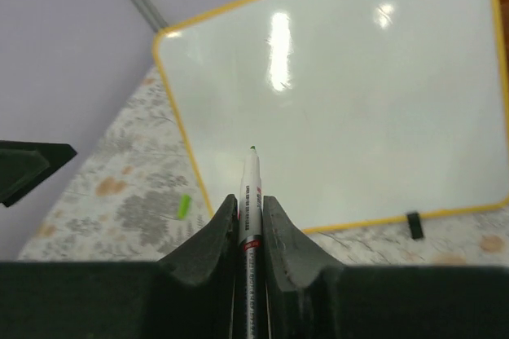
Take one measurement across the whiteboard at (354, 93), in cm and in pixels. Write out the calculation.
Actual size ≈ 34.6 cm
Opposite edges: (177, 116), (505, 75)
Size in pixels = √((505 − 177)² + (116 − 75)²) = 331 px
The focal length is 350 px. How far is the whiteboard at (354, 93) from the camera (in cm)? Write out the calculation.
Distance from the camera = focal length × actual size ÷ size in pixels = 350 × 34.6 ÷ 331 = 36.6 cm
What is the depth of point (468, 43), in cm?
32.2
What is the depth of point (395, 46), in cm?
34.1
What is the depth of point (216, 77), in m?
0.40
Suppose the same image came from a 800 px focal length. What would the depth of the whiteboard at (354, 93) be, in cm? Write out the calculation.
Distance from the camera = focal length × actual size ÷ size in pixels = 800 × 34.6 ÷ 331 = 83.6 cm
